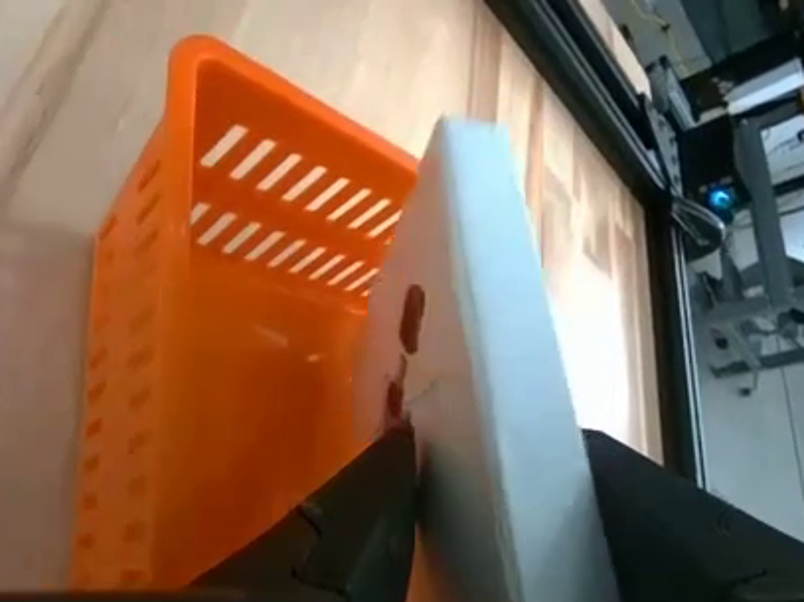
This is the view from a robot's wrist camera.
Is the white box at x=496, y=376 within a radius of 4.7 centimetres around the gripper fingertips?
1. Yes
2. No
1.
